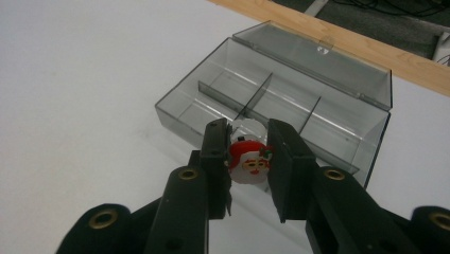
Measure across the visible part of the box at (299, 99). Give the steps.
Actual span: about 19.5 cm
Edge pixels: (188, 74), (387, 119)
Span in the image = sqrt((387 - 188)^2 + (119 - 74)^2) = 204 px
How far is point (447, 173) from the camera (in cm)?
23.6
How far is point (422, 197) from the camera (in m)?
0.220
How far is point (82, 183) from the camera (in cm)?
21.1
